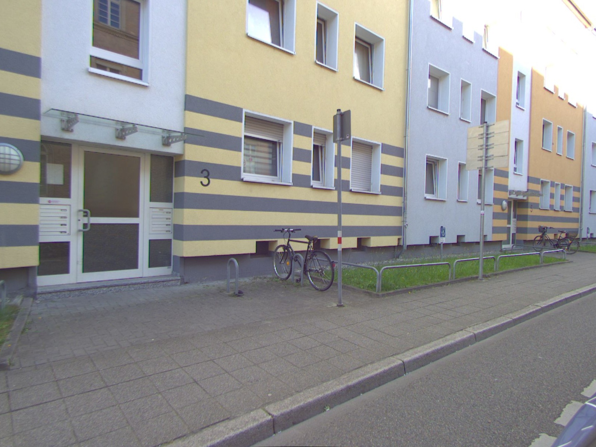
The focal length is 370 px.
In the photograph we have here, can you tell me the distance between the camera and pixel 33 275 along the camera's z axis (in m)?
5.26

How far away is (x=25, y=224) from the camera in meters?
5.03

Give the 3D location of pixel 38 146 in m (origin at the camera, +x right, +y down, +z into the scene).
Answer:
(-3.83, -1.10, 5.47)

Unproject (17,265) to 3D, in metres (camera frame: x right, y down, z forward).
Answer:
(-3.79, 0.54, 5.02)

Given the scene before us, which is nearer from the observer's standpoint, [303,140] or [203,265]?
[203,265]

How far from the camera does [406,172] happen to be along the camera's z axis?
10749 mm

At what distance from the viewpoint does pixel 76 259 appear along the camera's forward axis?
5857mm

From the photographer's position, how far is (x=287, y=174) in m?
8.20

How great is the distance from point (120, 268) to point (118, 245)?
385 millimetres

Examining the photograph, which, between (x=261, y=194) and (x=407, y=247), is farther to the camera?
(x=407, y=247)

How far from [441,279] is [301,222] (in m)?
3.24

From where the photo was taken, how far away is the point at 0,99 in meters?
4.81

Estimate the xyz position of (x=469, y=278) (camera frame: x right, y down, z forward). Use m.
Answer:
(3.84, 1.17, 8.28)

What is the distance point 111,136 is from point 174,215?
1710 mm

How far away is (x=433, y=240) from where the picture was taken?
12.4m

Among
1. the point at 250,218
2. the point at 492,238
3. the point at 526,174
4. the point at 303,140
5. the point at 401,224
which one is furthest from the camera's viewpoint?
the point at 526,174

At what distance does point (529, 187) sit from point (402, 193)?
925 cm

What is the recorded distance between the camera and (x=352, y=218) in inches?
373

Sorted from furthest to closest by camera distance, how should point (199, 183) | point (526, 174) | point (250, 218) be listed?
point (526, 174) → point (250, 218) → point (199, 183)

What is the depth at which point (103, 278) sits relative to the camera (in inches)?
241

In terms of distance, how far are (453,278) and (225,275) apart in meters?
4.80

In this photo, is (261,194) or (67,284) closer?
(67,284)

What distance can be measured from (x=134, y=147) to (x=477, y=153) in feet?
24.2
